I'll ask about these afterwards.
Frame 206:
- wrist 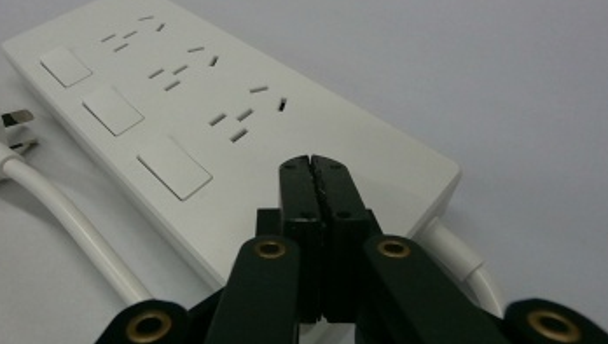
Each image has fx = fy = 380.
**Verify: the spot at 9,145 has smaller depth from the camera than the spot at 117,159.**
No

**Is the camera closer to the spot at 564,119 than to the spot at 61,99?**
No

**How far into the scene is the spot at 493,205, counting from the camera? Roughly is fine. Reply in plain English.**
The camera is 15 centimetres from the spot at 493,205.

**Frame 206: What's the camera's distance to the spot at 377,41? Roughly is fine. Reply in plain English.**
It's 22 centimetres away.

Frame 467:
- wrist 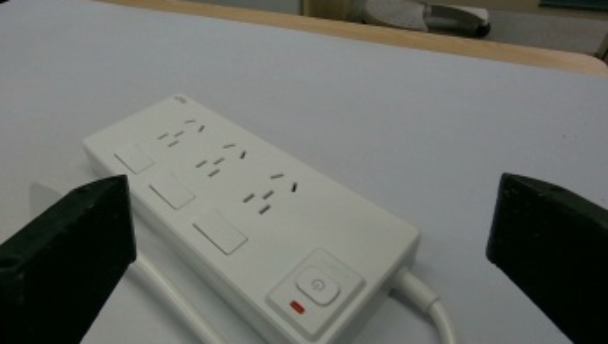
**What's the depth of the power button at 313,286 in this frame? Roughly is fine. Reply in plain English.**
17 centimetres from the camera.

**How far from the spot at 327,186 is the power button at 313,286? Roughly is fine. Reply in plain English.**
They're about 7 centimetres apart.

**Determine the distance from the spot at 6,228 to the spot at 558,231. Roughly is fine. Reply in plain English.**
~28 centimetres

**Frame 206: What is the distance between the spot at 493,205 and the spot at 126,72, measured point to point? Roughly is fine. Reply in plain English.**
About 17 centimetres.

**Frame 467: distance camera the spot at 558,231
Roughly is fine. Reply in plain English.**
Its depth is about 8 centimetres.

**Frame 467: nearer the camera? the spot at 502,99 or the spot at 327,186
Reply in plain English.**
Pretty sure it's the spot at 327,186.

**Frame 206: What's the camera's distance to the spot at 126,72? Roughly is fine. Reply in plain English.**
Roughly 17 centimetres from the viewpoint.

